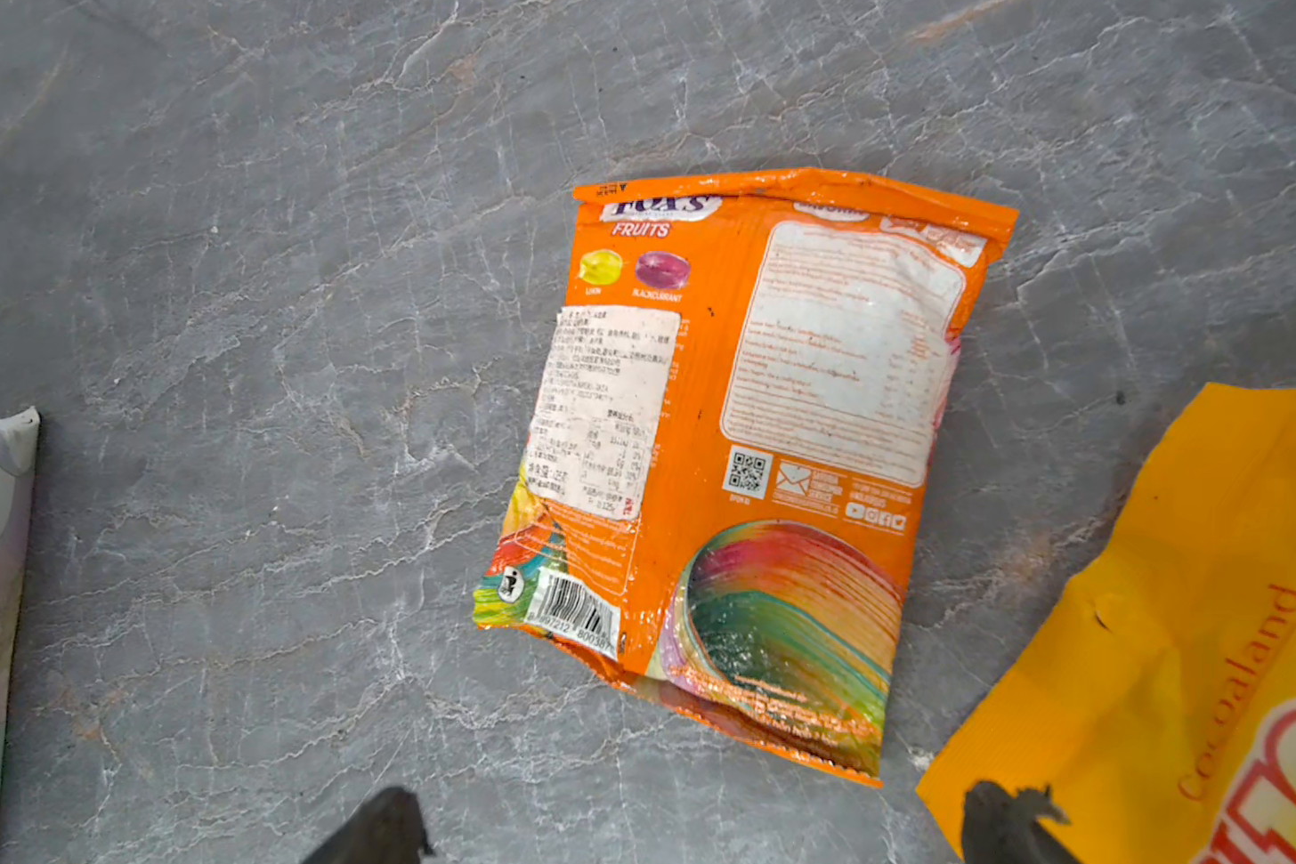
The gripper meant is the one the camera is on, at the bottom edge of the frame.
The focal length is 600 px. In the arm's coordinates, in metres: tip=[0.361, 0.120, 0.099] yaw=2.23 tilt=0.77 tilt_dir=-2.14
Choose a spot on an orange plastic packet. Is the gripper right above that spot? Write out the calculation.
Orange plastic packet: at (754, 353)
Where the gripper would land: (765, 744)
Error right in the picture ≈ 0.005 m
Error up in the picture ≈ 0.098 m
Picture right, in the arm's axes = (cos(yaw), sin(yaw)) = (cos(2.23), sin(2.23)) = (-0.612, 0.790)
Picture up, in the arm's axes = (-sin(yaw), cos(yaw)) = (-0.790, -0.612)
Move = error right × picture right + error up × picture up = 0.005 × (-0.612, 0.790) + 0.098 × (-0.790, -0.612) = (-0.080, -0.056) m
Goal = tip + move = (0.361, 0.120) + (-0.080, -0.056) = (0.281, 0.064) m
Length of the move = √((-0.080)² + (-0.056)²) = 0.098 m
Lined up (within 0.02 m)? 0.098 ≥ 0.02, so no
